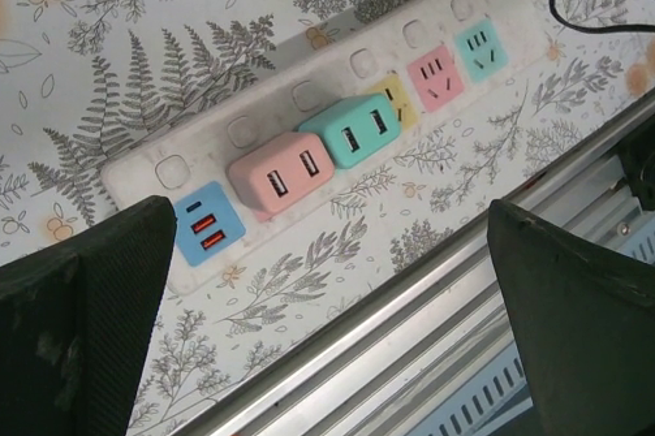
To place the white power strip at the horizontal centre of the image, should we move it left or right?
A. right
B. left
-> A. right
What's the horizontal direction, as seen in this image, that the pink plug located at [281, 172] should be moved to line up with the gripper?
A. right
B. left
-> A. right
